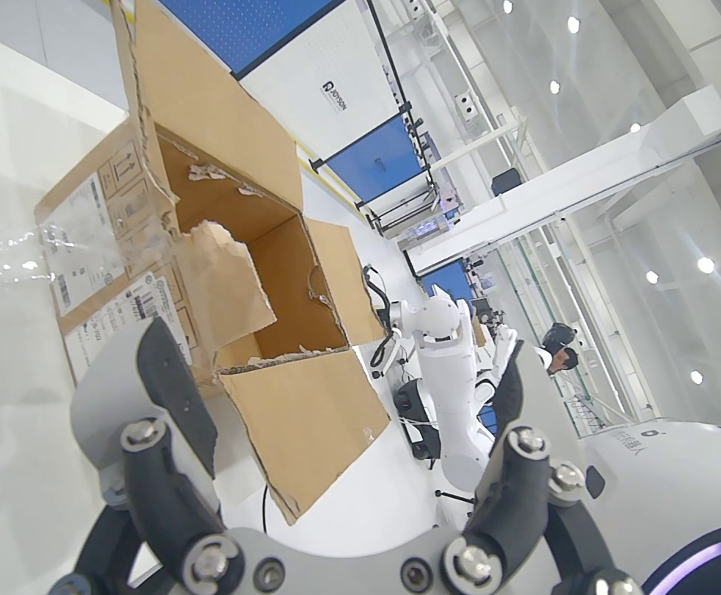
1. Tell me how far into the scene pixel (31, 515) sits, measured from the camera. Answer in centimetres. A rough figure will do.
23 centimetres
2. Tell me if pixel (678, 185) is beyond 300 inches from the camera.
no
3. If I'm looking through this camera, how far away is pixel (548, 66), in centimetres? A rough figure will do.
582 centimetres
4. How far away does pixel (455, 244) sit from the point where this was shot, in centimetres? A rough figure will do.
582 centimetres
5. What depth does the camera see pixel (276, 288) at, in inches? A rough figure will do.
23 inches
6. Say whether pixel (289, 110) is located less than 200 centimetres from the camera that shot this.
no
